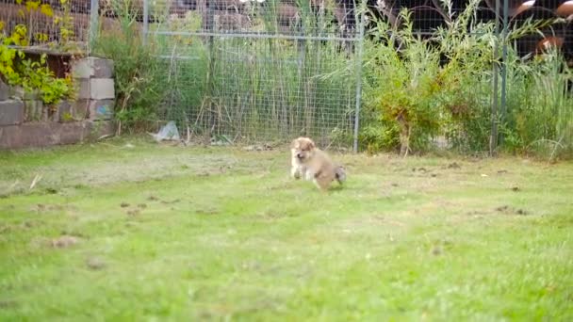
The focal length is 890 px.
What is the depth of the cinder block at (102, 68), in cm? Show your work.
Edges: (90, 67), (113, 67)
Real size ≈ 30.5 cm
Size in pixels = 113 - 90 = 23 px
Distance from the camera = focal length * real size / size in pixels = 890 * 30.5 / 23 = 1180.2 cm
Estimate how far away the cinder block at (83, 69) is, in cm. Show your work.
Edges: (71, 70), (93, 70)
Real size ≈ 27.5 cm
Size in pixels = 93 - 71 = 22 px
Distance from the camera = focal length * real size / size in pixels = 890 * 27.5 / 22 = 1112.5 cm
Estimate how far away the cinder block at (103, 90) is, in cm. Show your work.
Edges: (89, 88), (114, 88)
Real size ≈ 33.0 cm
Size in pixels = 114 - 89 = 25 px
Distance from the camera = focal length * real size / size in pixels = 890 * 33.0 / 25 = 1174.8 cm
